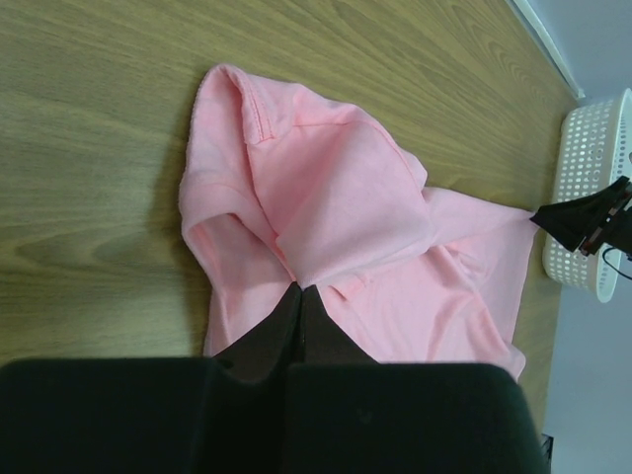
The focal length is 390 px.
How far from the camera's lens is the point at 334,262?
0.662 feet

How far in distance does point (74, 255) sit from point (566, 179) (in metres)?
0.716

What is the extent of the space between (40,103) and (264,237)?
0.120 metres

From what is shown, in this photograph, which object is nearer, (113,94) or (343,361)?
(343,361)

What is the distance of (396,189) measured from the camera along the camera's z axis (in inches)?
9.34

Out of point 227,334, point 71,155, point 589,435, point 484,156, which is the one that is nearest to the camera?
point 71,155

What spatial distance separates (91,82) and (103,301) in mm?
96

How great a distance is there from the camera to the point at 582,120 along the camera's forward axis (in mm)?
643

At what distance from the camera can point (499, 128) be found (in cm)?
48.1

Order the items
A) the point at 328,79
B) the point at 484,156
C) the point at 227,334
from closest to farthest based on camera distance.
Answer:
the point at 227,334 < the point at 328,79 < the point at 484,156

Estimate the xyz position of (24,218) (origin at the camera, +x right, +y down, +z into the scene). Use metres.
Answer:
(-0.117, -0.009, 0.151)

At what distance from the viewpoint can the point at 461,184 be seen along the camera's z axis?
1.385ft

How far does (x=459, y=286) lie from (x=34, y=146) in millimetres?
386

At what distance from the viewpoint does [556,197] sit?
65.3cm

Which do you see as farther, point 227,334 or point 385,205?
point 385,205

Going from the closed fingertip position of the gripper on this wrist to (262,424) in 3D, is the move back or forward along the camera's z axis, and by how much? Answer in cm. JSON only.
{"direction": "back", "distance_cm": 9.5}

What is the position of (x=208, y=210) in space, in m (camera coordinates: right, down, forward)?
(-0.055, -0.016, 0.194)

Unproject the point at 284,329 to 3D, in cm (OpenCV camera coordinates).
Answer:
(-0.8, 2.1, 9.6)

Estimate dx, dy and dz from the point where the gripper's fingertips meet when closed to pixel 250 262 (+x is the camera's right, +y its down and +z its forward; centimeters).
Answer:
(-3.4, -0.5, 7.5)

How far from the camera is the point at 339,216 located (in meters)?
0.205

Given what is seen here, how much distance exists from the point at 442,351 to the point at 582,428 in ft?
2.034

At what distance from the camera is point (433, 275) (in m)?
0.392

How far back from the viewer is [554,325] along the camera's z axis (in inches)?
31.50

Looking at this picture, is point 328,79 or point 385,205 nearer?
point 385,205

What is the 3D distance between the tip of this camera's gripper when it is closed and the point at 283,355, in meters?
0.070

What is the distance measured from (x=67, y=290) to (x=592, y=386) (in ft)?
3.099

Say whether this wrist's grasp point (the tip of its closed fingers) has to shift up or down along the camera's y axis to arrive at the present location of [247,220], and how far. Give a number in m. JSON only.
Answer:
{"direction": "up", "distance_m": 0.028}
